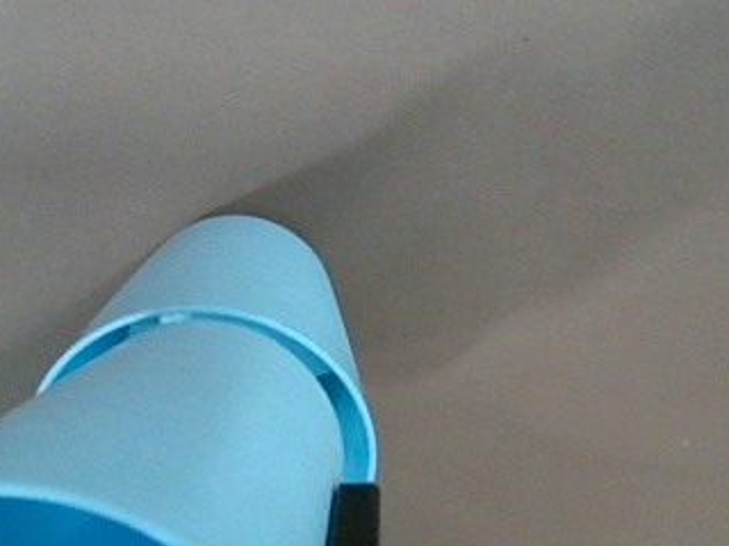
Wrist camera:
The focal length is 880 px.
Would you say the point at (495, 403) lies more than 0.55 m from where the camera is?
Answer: nope
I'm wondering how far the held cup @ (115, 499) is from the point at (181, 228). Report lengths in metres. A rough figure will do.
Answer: 0.15
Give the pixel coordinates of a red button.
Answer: no red button in this image
